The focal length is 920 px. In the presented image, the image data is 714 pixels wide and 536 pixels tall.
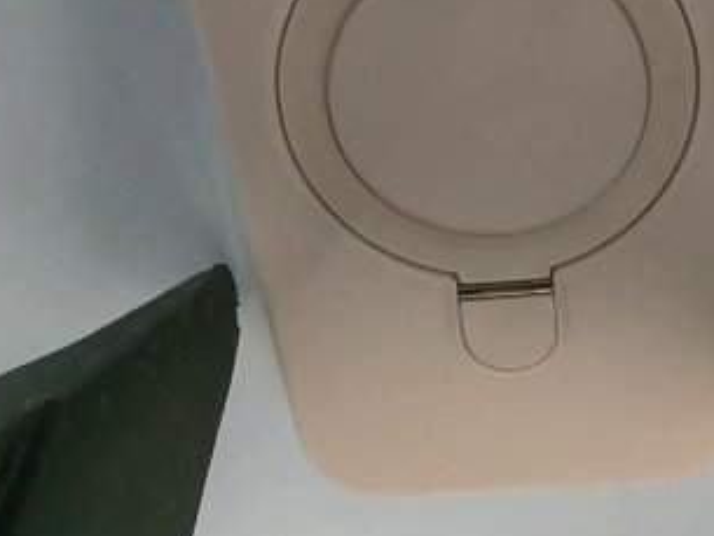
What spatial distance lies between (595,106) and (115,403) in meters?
0.07

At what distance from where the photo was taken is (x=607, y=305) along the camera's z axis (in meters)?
0.14

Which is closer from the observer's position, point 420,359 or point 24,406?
point 24,406

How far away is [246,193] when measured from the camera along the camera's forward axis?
0.450 feet

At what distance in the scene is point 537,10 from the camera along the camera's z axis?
0.12 metres

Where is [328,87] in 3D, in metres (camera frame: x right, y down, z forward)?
(-0.004, -0.025, 0.127)

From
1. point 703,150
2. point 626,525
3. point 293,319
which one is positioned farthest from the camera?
point 626,525

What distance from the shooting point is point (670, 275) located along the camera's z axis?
13.5cm

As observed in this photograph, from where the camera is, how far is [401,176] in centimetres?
13.2

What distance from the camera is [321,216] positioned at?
0.14 meters

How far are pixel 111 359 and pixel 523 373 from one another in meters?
0.07

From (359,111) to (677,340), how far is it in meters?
0.06

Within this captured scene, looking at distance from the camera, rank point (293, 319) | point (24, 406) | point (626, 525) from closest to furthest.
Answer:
point (24, 406) → point (293, 319) → point (626, 525)

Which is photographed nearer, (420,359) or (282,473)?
(420,359)

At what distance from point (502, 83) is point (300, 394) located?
64 mm

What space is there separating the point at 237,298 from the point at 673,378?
0.07 m

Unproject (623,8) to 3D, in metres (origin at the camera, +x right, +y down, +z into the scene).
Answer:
(0.035, -0.034, 0.114)

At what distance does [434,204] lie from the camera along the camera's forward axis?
13.4 centimetres

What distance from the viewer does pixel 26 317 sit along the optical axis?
16.7 centimetres

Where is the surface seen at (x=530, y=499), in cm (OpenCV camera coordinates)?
(3.3, 4.4, 17.6)

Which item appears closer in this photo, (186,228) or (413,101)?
(413,101)

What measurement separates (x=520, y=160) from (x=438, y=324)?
31 mm

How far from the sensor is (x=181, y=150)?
0.14m
